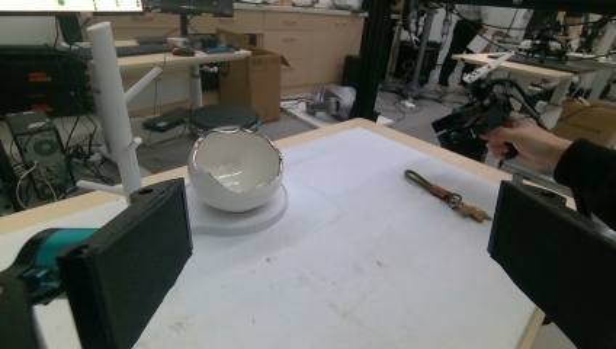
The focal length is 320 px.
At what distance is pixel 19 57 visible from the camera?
2.15m

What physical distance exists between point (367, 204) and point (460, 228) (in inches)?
6.03

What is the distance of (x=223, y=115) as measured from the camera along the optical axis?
1416 millimetres

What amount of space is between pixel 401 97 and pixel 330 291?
3592 millimetres

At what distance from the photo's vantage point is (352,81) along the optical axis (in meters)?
3.48

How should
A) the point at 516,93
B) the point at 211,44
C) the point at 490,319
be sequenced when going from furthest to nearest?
the point at 211,44 → the point at 516,93 → the point at 490,319

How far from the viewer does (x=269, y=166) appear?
0.49 m

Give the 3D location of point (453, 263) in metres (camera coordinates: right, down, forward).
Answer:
(0.199, 0.122, 0.429)

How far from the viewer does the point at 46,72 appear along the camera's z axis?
2.26 metres

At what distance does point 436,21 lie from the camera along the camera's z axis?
3.72 metres

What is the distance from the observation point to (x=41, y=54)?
7.218ft

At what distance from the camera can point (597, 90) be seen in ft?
8.86

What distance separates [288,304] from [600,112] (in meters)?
3.10

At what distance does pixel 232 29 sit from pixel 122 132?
8.776 feet

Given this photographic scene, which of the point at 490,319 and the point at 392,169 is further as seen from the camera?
the point at 392,169

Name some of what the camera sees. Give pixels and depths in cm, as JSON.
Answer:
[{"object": "strap", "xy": [443, 192], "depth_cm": 56.9}]

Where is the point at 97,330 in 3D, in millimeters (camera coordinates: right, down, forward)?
(-37, 28, 55)

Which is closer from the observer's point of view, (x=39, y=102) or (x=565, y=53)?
(x=565, y=53)
